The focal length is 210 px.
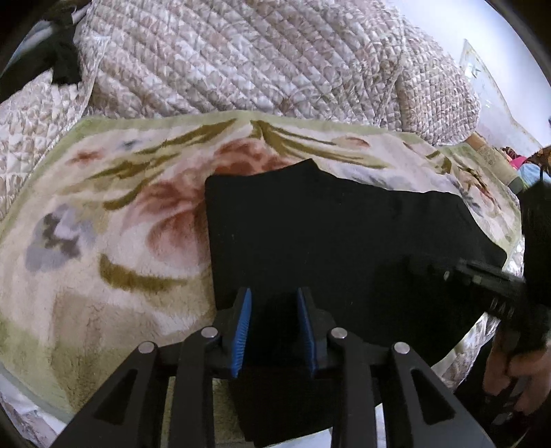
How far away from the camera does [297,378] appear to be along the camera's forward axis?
9.8cm

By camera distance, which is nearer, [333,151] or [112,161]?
[112,161]

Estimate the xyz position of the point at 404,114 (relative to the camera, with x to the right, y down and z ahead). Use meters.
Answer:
(0.421, -0.390, 0.497)

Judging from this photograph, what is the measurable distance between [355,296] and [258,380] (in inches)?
3.45

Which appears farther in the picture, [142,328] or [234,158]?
[234,158]

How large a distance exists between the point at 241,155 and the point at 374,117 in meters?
0.509

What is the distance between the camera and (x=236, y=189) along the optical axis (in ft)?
0.586

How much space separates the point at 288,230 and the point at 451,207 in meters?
0.276

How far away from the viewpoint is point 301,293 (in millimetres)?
113

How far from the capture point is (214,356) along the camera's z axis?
67mm

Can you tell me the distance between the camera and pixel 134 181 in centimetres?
20.5

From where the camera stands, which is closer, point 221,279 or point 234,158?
point 221,279

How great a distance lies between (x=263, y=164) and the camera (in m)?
0.239

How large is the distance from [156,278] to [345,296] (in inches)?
5.23

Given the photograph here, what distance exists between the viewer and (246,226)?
0.509 ft

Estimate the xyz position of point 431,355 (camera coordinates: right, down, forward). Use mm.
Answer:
(127, 94, 113)

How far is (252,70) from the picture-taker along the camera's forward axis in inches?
14.32

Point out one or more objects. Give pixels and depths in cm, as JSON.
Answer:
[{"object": "bulky quilted bedspread", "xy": [258, 61], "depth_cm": 35.4}, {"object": "floral fleece blanket", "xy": [103, 241], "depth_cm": 14.4}]
